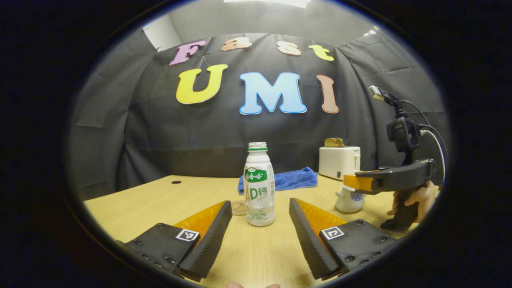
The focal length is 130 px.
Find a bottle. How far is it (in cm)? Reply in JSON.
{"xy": [258, 171], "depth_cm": 23.2}
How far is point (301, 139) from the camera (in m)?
0.679
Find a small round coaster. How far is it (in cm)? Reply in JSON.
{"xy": [239, 208], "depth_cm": 33.4}
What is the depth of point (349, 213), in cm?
22.2
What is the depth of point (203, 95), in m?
0.658
